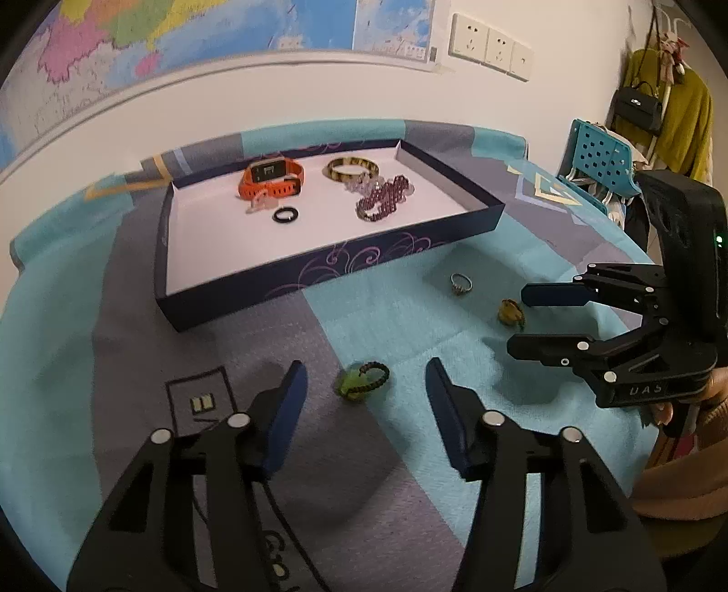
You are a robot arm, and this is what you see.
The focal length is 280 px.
what is distance between the navy tray near (318,269) and point (351,201)
Answer: The estimated distance from point (351,201) to the navy tray near (318,269) is 117 millimetres.
does point (556,400) exceed 200 millimetres in distance from the camera
Answer: No
Any idea how far point (596,291) is from point (476,464)?
Answer: Straight-line distance, point (596,291) to point (476,464): 175 millimetres.
Now determine: the navy tray near (318,269) or point (439,97), which is farther from the camera?
Answer: In this photo, of the navy tray near (318,269) and point (439,97), the more distant one is point (439,97).
